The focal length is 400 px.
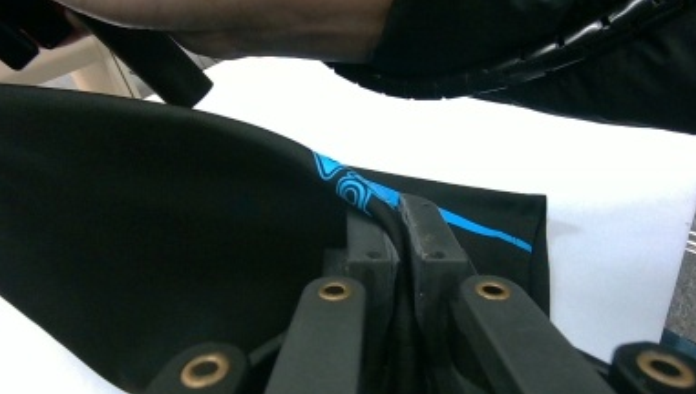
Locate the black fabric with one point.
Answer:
[152,247]

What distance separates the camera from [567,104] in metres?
0.170

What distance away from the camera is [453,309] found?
0.246ft

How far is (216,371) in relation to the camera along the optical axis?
2.21 inches

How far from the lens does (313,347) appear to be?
5.8cm

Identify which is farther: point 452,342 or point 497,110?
point 497,110

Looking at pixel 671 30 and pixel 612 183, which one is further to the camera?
pixel 612 183

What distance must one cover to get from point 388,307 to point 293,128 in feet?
1.198

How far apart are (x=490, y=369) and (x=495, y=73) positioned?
0.425 feet

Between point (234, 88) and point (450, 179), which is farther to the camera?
point (234, 88)

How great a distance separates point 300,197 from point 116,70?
1.767 metres

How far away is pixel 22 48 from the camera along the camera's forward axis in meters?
0.173

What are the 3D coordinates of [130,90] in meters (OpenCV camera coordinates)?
(-0.903, -0.444, 1.661)

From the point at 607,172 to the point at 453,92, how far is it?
0.242 meters

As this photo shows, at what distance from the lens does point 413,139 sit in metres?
0.393

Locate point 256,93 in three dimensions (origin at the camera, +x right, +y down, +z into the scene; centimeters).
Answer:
(-11.3, -12.8, 49.5)

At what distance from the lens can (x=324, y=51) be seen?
6.28 inches

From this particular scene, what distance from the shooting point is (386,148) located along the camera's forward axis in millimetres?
386
